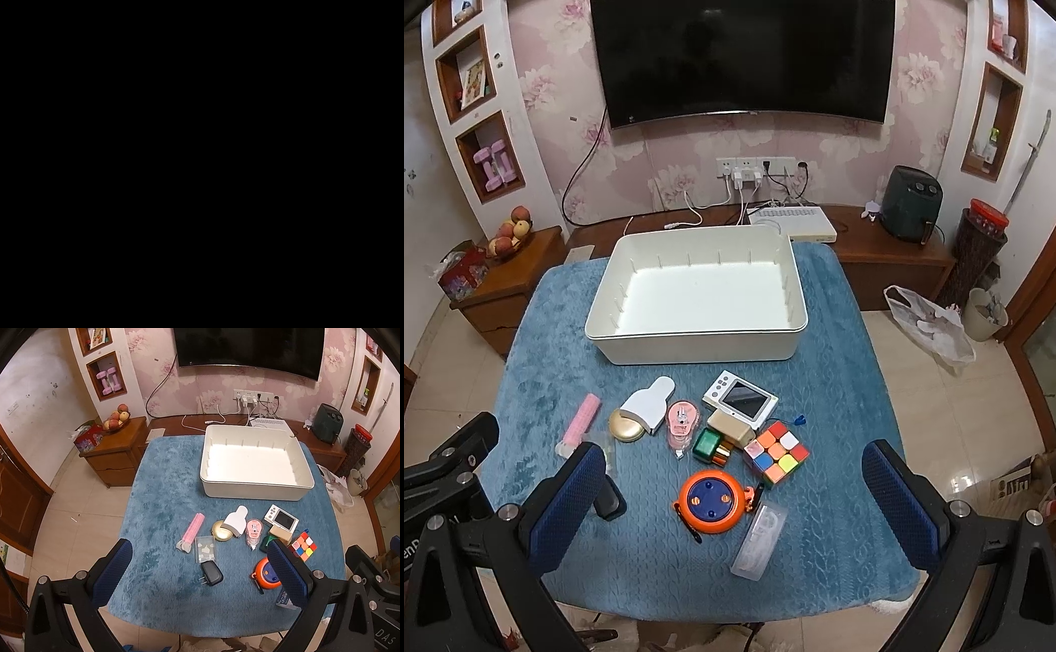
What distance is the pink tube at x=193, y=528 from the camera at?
Looking through the camera, the pink tube at x=193, y=528 is about 37.7 centimetres away.
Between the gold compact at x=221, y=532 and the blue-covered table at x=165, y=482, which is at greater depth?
Ranking the gold compact at x=221, y=532 and the blue-covered table at x=165, y=482 by depth, the farther comes out as the blue-covered table.
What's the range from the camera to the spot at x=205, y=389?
The spot at x=205, y=389 lies at roughly 107.2 centimetres from the camera.
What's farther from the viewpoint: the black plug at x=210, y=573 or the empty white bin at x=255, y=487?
Comparing the black plug at x=210, y=573 with the empty white bin at x=255, y=487, the object at greater depth is the empty white bin.
